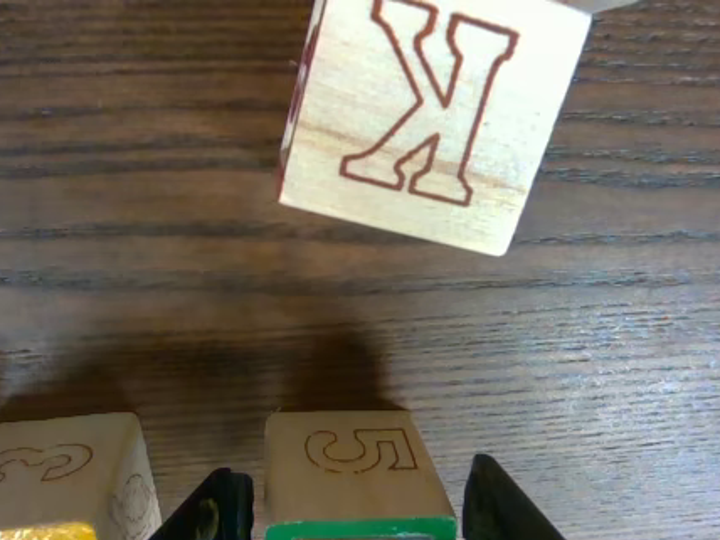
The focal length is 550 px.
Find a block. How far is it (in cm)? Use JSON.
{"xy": [362, 532], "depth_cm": 8.0}
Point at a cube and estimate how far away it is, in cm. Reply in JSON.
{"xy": [433, 81], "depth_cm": 6.2}
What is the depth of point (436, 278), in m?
0.103
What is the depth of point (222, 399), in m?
0.108
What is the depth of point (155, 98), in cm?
8.7
